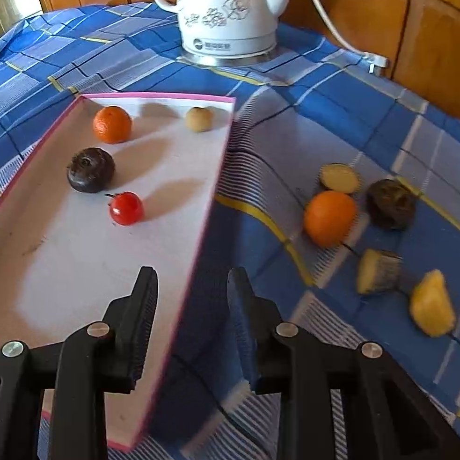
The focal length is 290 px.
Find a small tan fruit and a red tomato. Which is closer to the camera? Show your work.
Small tan fruit: at (199, 119), depth ≈ 27.2 cm
Red tomato: at (126, 208), depth ≈ 21.1 cm
Depths: 21.1 < 27.2
Closer: red tomato
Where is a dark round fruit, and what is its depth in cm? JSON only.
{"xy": [90, 172], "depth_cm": 23.7}
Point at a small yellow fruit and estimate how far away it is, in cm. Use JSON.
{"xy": [425, 299], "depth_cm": 14.5}
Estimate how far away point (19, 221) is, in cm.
23.9
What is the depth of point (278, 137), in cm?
26.6
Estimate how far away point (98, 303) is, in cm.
18.7
